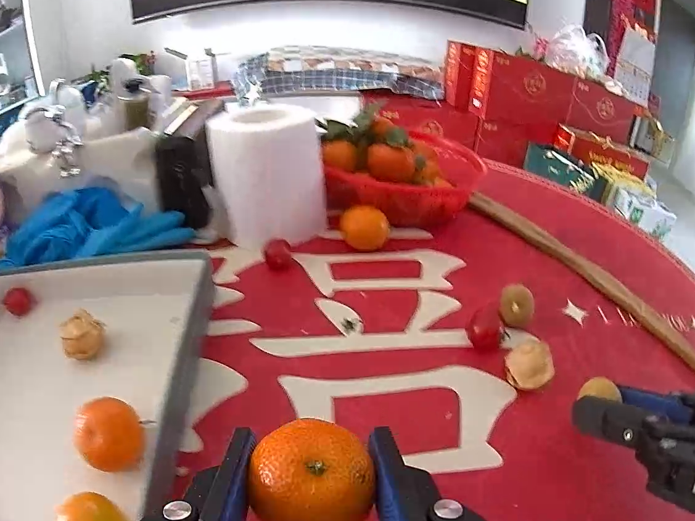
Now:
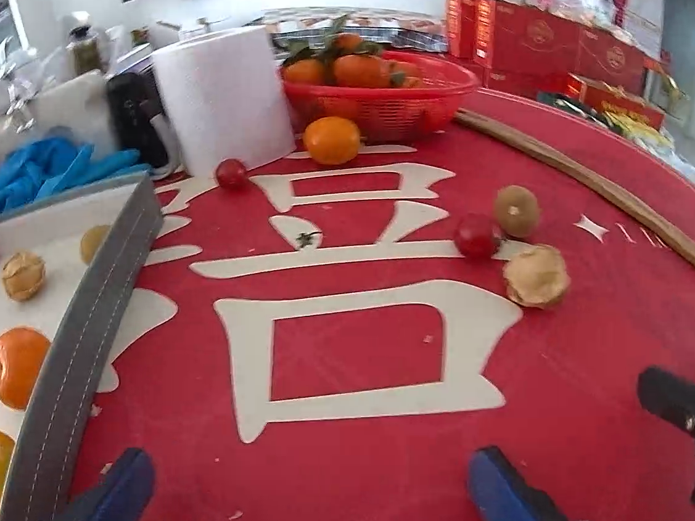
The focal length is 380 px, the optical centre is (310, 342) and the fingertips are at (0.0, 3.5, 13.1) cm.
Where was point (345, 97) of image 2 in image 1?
[378, 189]
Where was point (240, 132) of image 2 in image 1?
[285, 212]
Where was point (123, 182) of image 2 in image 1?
[187, 255]
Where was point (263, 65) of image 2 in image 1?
[309, 151]
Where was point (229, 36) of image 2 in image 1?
[285, 125]
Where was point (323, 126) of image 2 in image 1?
[358, 215]
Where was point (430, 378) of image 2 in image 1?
[451, 445]
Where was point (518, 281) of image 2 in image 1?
[516, 371]
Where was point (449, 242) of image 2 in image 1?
[462, 332]
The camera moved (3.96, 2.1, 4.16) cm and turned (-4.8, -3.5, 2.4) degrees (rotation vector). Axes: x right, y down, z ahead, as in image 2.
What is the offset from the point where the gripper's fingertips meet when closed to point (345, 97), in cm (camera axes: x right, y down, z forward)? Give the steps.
Match in image 1: (378, 189)
Lens distortion: large, but it has little effect on this depth
Without the rotation = (378, 189) rotated by (4.8, 3.5, -2.4) degrees = (398, 145)
Parallax in x = 398 - 345 = 53 px
Pixels from centre = 398 - 310 = 88 px
Depth = (focal length * move right - pixels from centre * move ahead) / parallax = (380 * 3.96 - 88 * 4.16) / 53 = (1504.8 - 366.08) / 53 = 1138.72 / 53 = 21.5 cm
Right of the camera: about 2.3 cm
Down from the camera: about -16.4 cm
Offset = (right, down, depth) - fingertips = (2.3, -16.4, 21.5) - (0.0, 3.5, 13.1) = (2.3, -19.9, 8.4) cm
Between the fingers? no
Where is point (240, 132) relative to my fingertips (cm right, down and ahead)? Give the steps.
Match in image 1: (285, 212)
Lens distortion: too large to triangulate
Estimated depth: about 21.9 cm
Right of the camera: about -4.6 cm
Down from the camera: about -13.8 cm
Offset = (right, down, depth) - fingertips = (-4.6, -13.8, 21.9) - (0.0, 3.5, 13.1) = (-4.6, -17.3, 8.8) cm
Between the fingers? no
